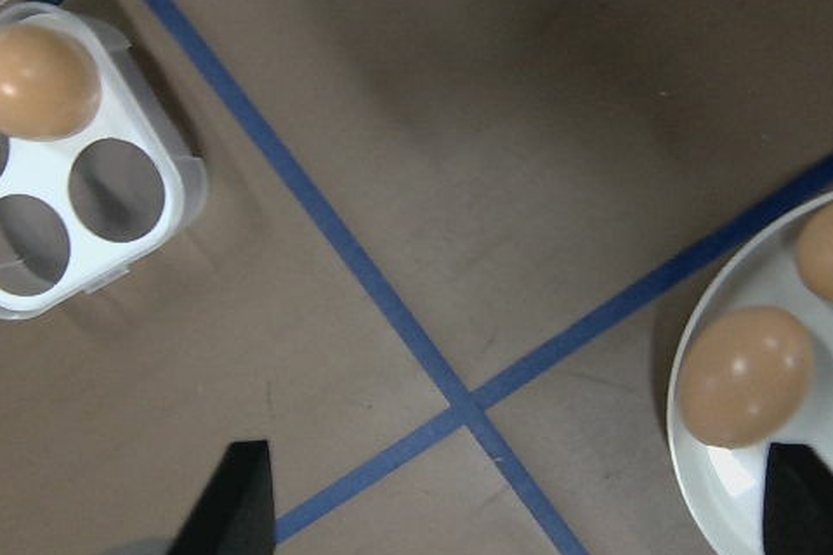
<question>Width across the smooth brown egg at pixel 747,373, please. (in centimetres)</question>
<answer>5.7 centimetres</answer>
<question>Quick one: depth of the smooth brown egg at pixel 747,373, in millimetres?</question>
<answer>284 millimetres</answer>
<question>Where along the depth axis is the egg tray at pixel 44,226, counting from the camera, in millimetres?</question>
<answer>330 millimetres</answer>
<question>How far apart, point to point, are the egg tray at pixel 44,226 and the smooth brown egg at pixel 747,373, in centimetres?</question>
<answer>28.0 centimetres</answer>
